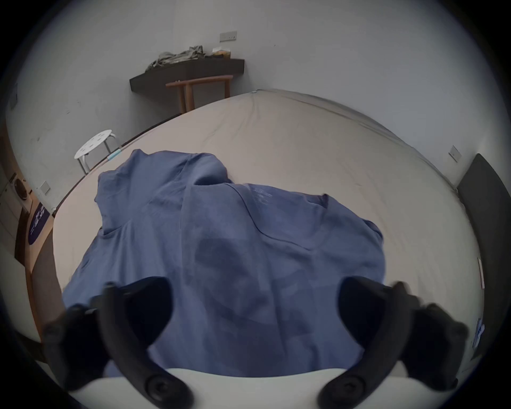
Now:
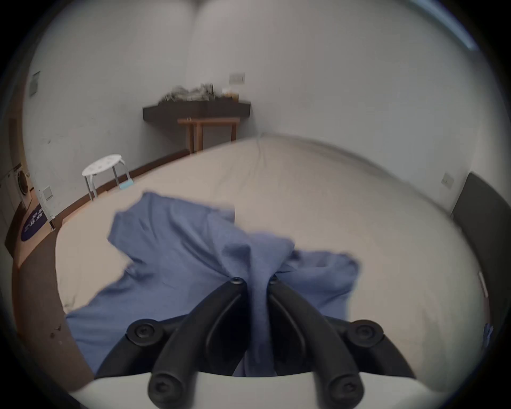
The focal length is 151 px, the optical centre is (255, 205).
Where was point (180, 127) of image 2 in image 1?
[170, 91]
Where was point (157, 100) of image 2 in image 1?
[144, 70]
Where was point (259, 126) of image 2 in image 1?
[255, 82]
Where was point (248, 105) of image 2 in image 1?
[242, 61]
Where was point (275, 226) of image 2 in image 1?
[268, 175]
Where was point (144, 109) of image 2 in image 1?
[131, 80]
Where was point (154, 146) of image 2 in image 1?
[145, 115]
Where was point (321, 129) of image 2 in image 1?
[321, 84]
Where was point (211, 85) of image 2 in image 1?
[200, 47]
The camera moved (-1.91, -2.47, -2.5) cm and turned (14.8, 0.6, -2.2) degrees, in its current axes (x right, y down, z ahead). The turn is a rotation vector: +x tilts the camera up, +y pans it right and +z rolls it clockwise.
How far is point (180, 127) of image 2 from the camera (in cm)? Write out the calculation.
In image 1: (170, 91)
Lens distortion: too large to triangulate
Depth by eye ≈ 159.6 cm
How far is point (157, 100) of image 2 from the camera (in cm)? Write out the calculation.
In image 1: (144, 70)
Lens distortion: too large to triangulate
Depth by eye ≈ 115.9 cm
